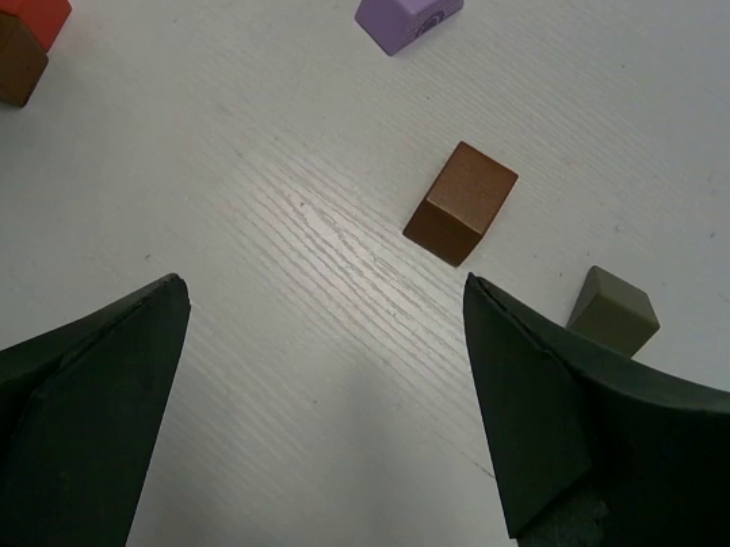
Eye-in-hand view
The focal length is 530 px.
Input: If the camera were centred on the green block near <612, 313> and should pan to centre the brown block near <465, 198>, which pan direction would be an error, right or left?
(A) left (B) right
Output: (B)
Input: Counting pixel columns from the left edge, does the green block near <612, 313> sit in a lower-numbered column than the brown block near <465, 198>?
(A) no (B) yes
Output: (A)
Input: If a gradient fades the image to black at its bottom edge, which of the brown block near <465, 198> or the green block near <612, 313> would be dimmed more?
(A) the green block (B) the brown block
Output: (A)
